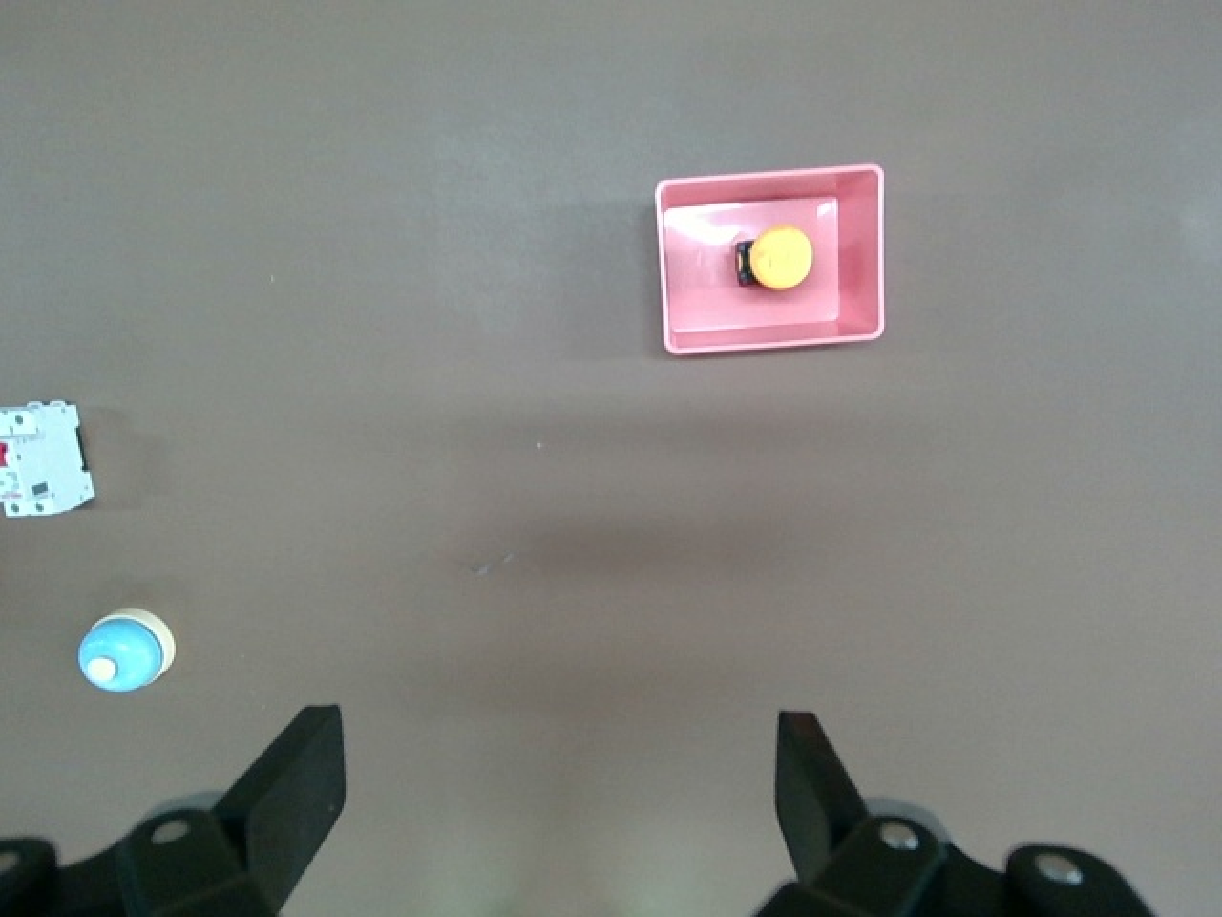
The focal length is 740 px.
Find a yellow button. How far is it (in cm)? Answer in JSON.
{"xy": [779, 256], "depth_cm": 46.2}
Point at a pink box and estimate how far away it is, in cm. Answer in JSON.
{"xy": [863, 249], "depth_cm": 49.7}
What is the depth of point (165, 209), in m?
0.526
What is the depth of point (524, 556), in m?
0.585
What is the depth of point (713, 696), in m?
0.614
